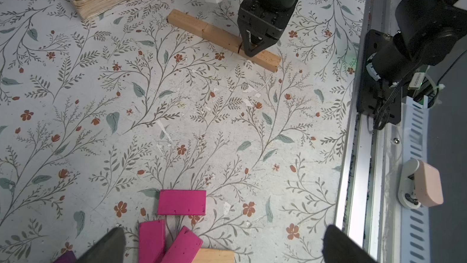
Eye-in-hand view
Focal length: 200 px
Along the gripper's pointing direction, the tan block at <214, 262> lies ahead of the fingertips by 8 centimetres.
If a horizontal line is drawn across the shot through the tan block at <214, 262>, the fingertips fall above it.
